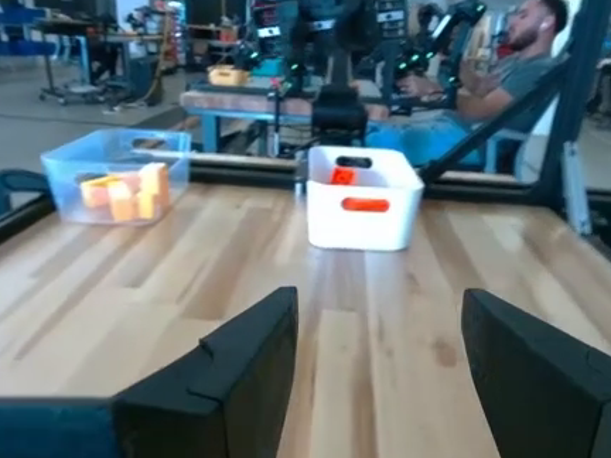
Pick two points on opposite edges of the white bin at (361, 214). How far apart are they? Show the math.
Physical span ≈ 13.2 cm
Edges: (308, 196), (419, 202)
Apparent span = √((419 - 308)² + (202 - 196)²) = 111 px
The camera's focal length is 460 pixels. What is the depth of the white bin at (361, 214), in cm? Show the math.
Depth = focal length · physical span / apparent span = 460 · 13.2 / 111 = 54.7 cm
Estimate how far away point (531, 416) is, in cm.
7.7
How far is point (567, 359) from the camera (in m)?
0.07
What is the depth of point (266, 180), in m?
0.77
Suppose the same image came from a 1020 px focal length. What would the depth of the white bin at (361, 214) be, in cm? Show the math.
Depth = focal length · physical span / apparent span = 1020 · 13.2 / 111 = 121.3 cm
